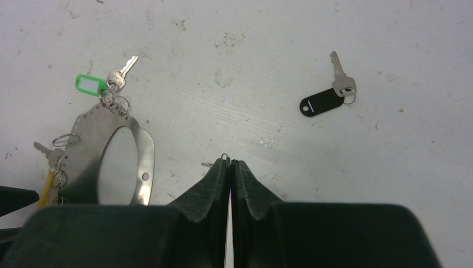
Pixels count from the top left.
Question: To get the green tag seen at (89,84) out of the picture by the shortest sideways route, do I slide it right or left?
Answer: left

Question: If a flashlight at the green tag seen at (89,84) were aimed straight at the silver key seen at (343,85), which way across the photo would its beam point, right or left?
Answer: right

